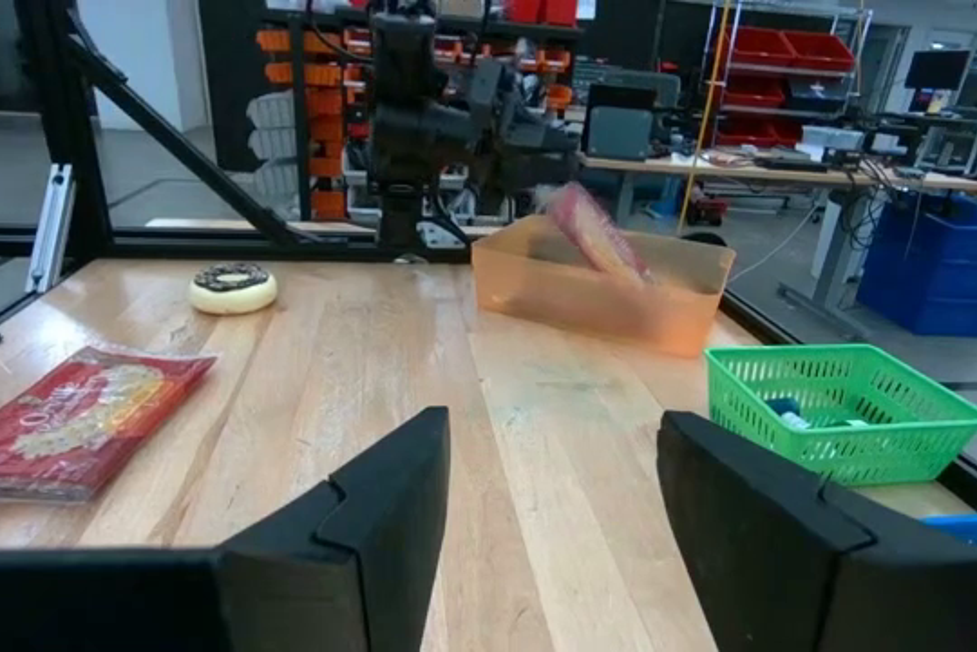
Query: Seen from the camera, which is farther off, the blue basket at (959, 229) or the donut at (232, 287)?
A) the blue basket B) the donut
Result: A) the blue basket
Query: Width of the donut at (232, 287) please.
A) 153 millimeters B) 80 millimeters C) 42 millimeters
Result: B) 80 millimeters
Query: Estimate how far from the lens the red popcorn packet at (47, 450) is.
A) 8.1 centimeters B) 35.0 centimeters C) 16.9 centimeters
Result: B) 35.0 centimeters
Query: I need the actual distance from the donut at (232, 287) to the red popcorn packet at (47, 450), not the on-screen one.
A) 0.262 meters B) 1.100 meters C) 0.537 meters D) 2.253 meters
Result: A) 0.262 meters
